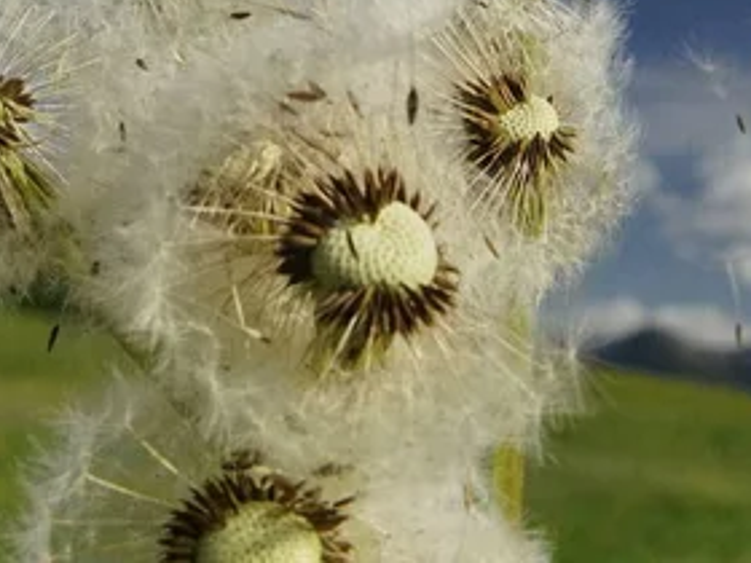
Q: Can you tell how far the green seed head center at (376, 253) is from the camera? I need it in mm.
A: In this image, the depth of the green seed head center at (376, 253) is roughly 259 mm.
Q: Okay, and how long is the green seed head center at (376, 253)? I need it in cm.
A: The span of the green seed head center at (376, 253) along its longest direction is 1.3 cm.
